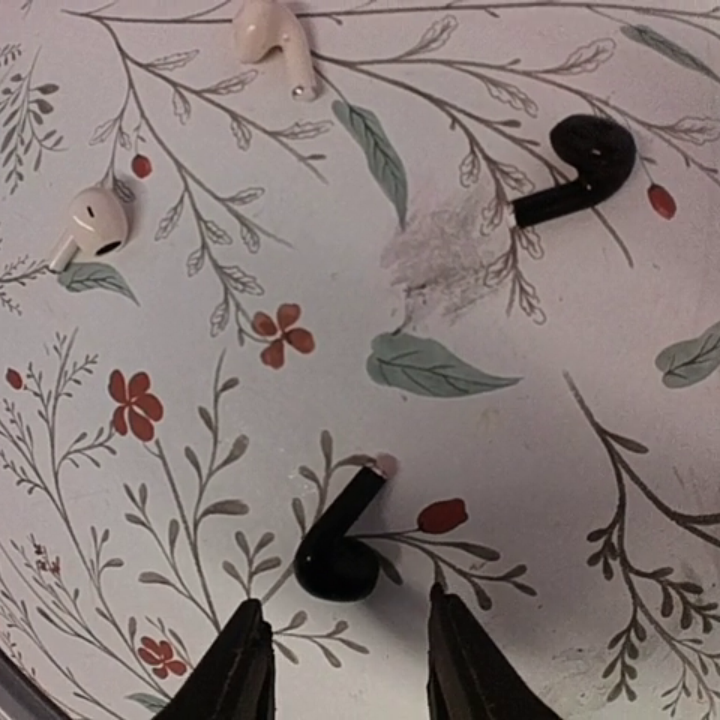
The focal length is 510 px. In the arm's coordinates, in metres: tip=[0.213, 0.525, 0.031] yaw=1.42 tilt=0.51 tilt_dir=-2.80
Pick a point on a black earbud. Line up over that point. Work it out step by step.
Black earbud: pixel (596, 146)
Going straight down, the gripper lands at: (366, 587)
Gap right in the picture: about 0.052 m
Gap up in the picture: about 0.092 m
Picture right, in the arm's axes = (cos(yaw), sin(yaw)) = (cos(1.42), sin(1.42)) = (0.150, 0.989)
Picture up, in the arm's axes = (-sin(yaw), cos(yaw)) = (-0.989, 0.150)
Move = gap right * picture right + gap up * picture up = 0.052 * (0.150, 0.989) + 0.092 * (-0.989, 0.150) = (-0.083, 0.065) m
Goal = tip + move = (0.213, 0.525) + (-0.083, 0.065) = (0.130, 0.590) m
Length of the move = sqrt((-0.083)^2 + 0.065^2) = 0.105 m
Lined up before moving (within 0.02 m)? 0.105 >= 0.02, so no
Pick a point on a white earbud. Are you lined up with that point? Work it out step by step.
White earbud: pixel (266, 26)
Going straight down, the gripper lands at: (366, 587)
Gap right in the picture: about -0.017 m
Gap up in the picture: about 0.131 m
Picture right, in the arm's axes = (cos(yaw), sin(yaw)) = (cos(1.42), sin(1.42)) = (0.150, 0.989)
Picture up, in the arm's axes = (-sin(yaw), cos(yaw)) = (-0.989, 0.150)
Move = gap right * picture right + gap up * picture up = -0.017 * (0.150, 0.989) + 0.131 * (-0.989, 0.150) = (-0.132, 0.003) m
Goal = tip + move = (0.213, 0.525) + (-0.132, 0.003) = (0.081, 0.528) m
Length of the move = sqrt((-0.132)^2 + 0.003^2) = 0.132 m
Lined up (within 0.02 m)? 0.132 >= 0.02, so no
